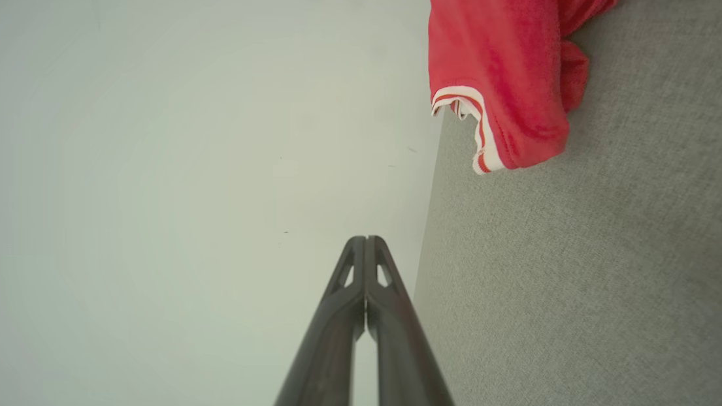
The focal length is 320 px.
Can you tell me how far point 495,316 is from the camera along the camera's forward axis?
0.242m

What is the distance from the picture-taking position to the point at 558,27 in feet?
0.422

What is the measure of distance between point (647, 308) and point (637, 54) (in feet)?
0.354

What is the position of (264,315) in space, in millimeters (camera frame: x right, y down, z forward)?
(-212, 249, 716)

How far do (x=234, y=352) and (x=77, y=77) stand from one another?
2.053 feet

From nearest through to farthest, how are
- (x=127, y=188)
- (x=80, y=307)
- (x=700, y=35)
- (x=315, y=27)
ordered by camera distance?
(x=700, y=35) < (x=315, y=27) < (x=127, y=188) < (x=80, y=307)

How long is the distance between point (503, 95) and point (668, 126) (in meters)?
0.065

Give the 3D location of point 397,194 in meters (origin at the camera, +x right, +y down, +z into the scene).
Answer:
(0.072, -0.016, 0.623)

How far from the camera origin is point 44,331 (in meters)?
0.679

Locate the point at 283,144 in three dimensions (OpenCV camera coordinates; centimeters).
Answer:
(-13.5, -10.2, 57.4)

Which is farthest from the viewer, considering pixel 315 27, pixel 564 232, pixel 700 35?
pixel 315 27

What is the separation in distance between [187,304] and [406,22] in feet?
2.297

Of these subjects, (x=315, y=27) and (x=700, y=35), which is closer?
(x=700, y=35)

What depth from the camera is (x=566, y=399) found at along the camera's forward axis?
0.166m

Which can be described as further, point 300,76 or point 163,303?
point 163,303

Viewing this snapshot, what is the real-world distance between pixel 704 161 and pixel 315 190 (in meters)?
0.551

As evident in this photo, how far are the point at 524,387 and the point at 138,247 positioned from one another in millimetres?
702

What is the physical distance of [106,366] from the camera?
2.578 ft

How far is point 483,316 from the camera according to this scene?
0.861 ft

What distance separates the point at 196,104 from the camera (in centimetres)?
53.6

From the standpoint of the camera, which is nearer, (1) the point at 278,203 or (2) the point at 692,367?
(2) the point at 692,367

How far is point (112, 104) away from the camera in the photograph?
52.4 centimetres

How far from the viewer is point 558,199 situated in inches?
6.94
